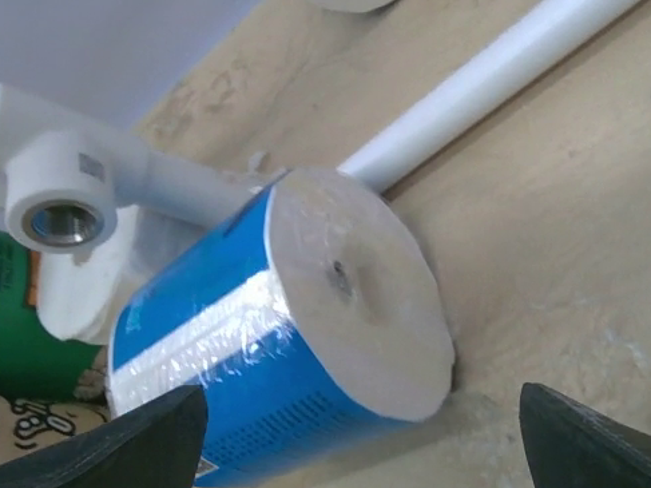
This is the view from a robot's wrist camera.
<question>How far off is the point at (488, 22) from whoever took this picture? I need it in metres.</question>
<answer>0.296 m.</answer>
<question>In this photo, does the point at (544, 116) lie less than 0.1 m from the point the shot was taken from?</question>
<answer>Nope.</answer>
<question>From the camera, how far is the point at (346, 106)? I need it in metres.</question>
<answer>0.358 m.</answer>
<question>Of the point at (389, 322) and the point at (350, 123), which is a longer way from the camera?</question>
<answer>The point at (350, 123).</answer>
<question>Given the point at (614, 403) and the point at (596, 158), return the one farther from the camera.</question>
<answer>The point at (596, 158).</answer>
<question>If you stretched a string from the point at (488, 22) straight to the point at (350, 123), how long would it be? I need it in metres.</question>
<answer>0.098 m.</answer>
